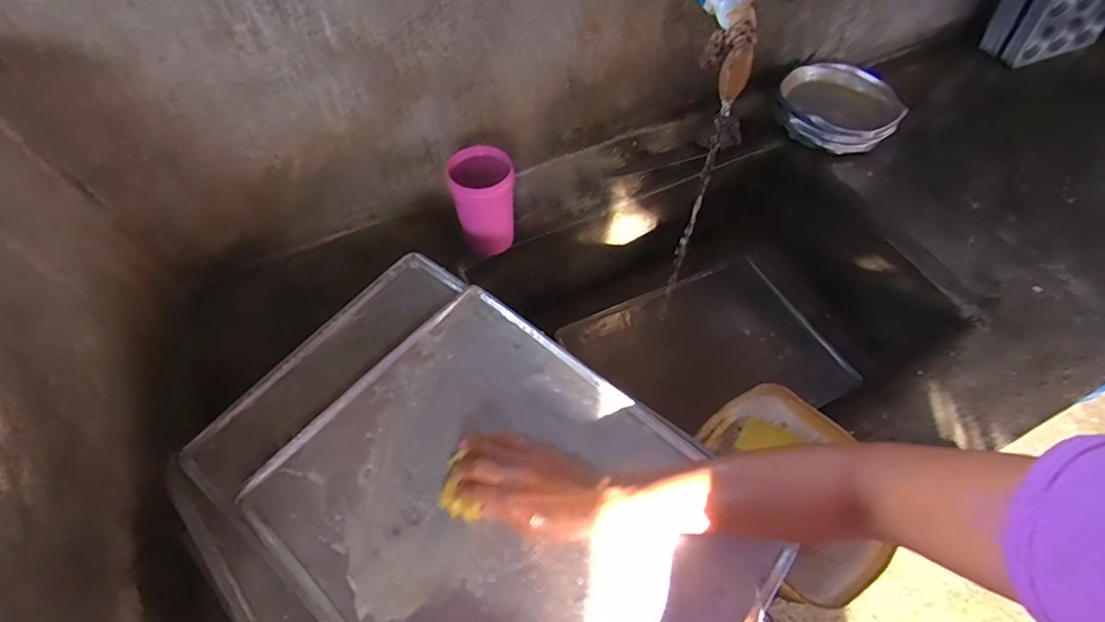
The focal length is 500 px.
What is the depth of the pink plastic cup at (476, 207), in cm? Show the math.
Endpoints: (471, 146), (505, 251)
True size ≈ 15.8 cm
Size in pixels = √((505 − 471)² + (251 − 146)²) = 110 px
Depth = focal length × true size ÷ size in pixels = 500 × 15.8 ÷ 110 = 71.8 cm
